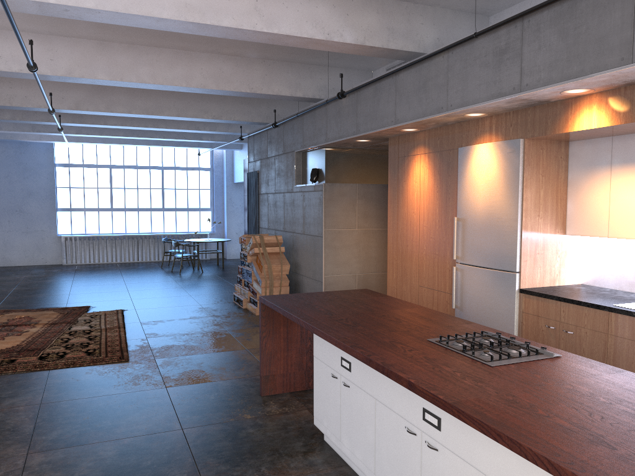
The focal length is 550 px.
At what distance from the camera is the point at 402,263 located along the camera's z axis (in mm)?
7134

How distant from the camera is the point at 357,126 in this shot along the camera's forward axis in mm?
7101

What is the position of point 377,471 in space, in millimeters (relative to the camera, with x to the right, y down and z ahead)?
(223, 1347, 3341)

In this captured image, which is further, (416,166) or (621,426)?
(416,166)

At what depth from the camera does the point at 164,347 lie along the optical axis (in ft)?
23.0

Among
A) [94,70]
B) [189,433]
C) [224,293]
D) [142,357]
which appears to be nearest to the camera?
[189,433]

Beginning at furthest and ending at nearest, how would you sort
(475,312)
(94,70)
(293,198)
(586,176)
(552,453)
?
(293,198) → (94,70) → (475,312) → (586,176) → (552,453)

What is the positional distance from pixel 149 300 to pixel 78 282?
3.28 m

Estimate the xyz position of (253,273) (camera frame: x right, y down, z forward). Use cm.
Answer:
(-148, 40, 927)

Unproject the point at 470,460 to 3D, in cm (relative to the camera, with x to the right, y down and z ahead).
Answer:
(59, 96, 249)

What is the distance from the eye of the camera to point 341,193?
27.4 feet

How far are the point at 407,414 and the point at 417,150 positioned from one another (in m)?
4.32

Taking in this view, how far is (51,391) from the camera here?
5363mm

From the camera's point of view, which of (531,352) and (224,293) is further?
(224,293)

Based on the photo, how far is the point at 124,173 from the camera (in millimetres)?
17037

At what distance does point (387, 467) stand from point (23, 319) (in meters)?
7.40

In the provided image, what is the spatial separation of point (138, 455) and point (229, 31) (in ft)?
12.5

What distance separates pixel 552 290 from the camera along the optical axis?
5031mm

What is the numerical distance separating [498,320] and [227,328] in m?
4.20

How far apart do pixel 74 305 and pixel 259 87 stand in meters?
5.23

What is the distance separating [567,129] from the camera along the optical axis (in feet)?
15.1

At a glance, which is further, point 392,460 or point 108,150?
point 108,150

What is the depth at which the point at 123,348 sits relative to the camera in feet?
22.7
